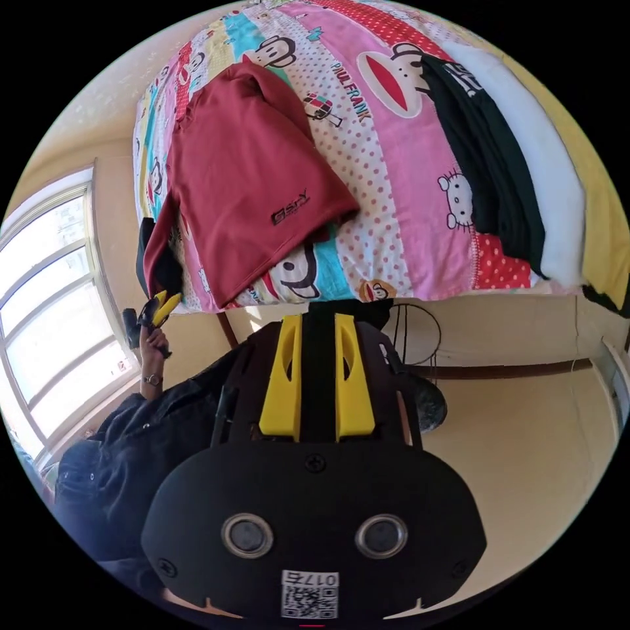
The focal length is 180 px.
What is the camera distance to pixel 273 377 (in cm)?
7.8

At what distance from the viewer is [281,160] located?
0.220 meters

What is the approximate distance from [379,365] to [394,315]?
866mm

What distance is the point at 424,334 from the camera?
856 millimetres

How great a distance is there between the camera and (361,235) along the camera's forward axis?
0.244m

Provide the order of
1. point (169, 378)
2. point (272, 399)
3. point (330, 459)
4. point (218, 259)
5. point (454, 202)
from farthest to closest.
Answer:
point (169, 378), point (218, 259), point (454, 202), point (272, 399), point (330, 459)

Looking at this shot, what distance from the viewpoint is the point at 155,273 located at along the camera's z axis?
0.457 metres

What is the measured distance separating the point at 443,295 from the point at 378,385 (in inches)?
9.37

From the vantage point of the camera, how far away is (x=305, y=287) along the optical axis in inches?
13.23

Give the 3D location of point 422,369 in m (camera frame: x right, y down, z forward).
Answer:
(0.613, 0.267, 0.926)

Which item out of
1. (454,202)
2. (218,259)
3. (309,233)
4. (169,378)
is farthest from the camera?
(169,378)

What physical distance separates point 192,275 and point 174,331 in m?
0.956

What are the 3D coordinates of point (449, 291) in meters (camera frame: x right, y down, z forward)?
(0.197, -0.046, 0.226)

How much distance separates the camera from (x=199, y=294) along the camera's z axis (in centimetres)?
54.5

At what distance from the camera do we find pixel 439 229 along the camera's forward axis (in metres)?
0.189

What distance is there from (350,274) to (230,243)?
271mm

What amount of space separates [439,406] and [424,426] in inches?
3.88

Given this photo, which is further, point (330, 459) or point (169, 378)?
point (169, 378)

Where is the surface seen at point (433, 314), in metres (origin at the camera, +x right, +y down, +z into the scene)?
(0.579, -0.037, 0.790)

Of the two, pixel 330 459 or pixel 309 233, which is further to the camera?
pixel 309 233

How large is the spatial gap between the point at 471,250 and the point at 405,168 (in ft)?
0.456

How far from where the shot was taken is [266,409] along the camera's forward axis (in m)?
0.066

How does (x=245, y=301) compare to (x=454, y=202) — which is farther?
(x=245, y=301)
